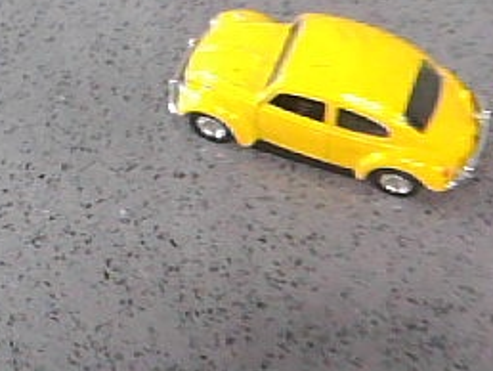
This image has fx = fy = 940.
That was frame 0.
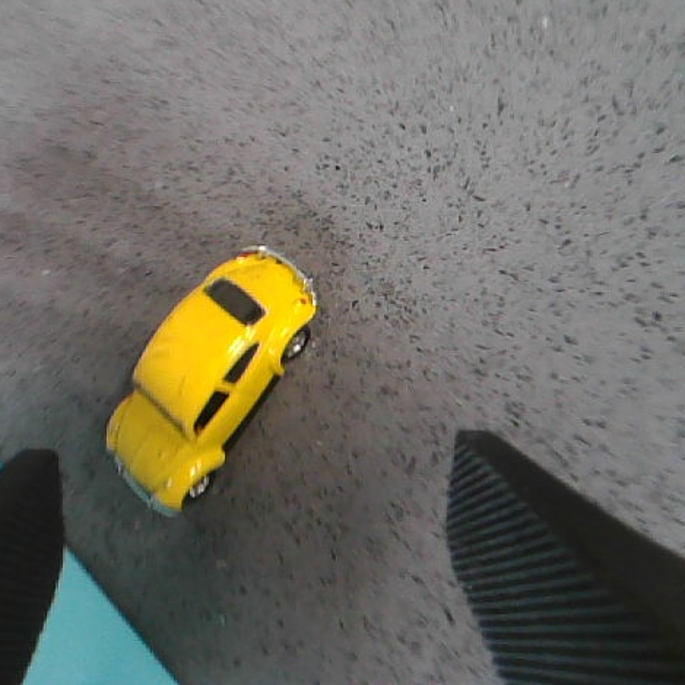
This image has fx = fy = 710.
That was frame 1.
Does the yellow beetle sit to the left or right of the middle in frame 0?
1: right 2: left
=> 1: right
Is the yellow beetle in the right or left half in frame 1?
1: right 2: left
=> 2: left
